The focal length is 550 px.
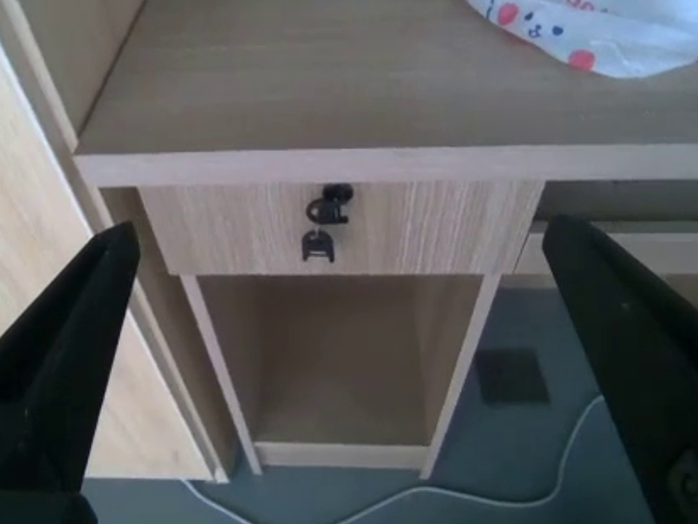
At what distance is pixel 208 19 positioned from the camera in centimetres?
45.5

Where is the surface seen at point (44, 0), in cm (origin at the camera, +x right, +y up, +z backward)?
(-18.7, 16.1, -31.5)

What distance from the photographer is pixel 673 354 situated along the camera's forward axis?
0.306 feet

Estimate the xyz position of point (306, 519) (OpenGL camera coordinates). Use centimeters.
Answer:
(-6.9, -41.2, -86.5)

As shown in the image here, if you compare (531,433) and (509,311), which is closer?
(531,433)

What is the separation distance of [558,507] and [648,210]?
63.7 centimetres

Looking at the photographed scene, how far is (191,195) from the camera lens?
38.8 cm

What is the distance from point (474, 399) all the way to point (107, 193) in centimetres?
78.8

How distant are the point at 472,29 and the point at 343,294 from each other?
0.58m

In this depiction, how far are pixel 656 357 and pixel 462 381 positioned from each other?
1.877 ft

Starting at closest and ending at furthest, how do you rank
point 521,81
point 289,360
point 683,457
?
point 683,457 → point 521,81 → point 289,360

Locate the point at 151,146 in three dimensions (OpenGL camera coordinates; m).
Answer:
(-0.131, 0.076, -0.351)

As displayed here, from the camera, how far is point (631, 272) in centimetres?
11.1

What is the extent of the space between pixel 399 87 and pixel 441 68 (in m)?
0.04

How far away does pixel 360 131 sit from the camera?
1.194ft

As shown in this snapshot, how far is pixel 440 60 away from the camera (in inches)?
16.33

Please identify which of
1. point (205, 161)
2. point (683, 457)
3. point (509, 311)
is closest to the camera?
point (683, 457)

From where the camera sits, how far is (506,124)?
14.58 inches

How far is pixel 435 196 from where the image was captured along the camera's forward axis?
0.40m

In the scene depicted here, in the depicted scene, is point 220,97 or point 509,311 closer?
point 220,97

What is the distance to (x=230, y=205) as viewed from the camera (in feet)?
1.30

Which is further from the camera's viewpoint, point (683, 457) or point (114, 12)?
point (114, 12)

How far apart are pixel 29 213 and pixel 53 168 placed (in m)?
0.06
